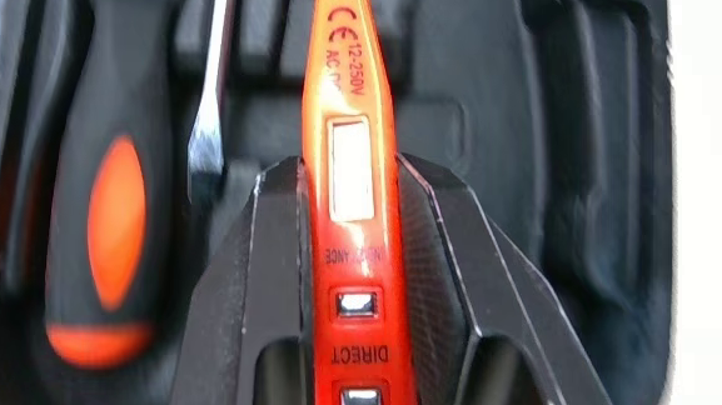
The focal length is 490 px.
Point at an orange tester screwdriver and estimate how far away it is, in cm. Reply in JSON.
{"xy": [347, 86], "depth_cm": 9.5}
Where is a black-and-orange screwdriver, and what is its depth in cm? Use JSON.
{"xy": [110, 199], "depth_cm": 10.2}
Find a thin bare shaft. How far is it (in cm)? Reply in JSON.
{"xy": [214, 48], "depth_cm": 11.6}
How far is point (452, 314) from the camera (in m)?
0.060
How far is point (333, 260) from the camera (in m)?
0.082
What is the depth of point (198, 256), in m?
0.107
